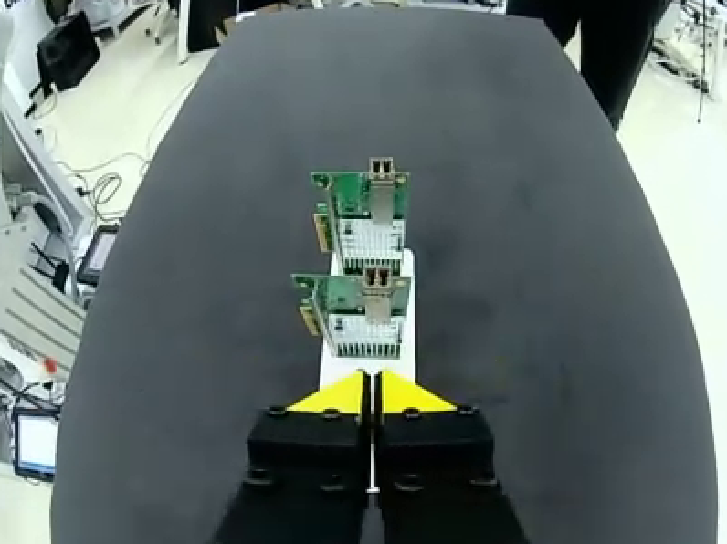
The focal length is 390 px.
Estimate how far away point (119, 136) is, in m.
1.71
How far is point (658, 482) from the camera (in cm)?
22.7
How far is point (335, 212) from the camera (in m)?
0.27
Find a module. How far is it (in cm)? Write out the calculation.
Position in the image: (360, 219)
Endpoints: (315, 215), (404, 215)
Size in pixels = 404 - 315 = 89 px
Real size ~ 6.5 cm
Distance from the camera = focal length * real size / size in pixels = 390 * 6.5 / 89 = 28.5 cm
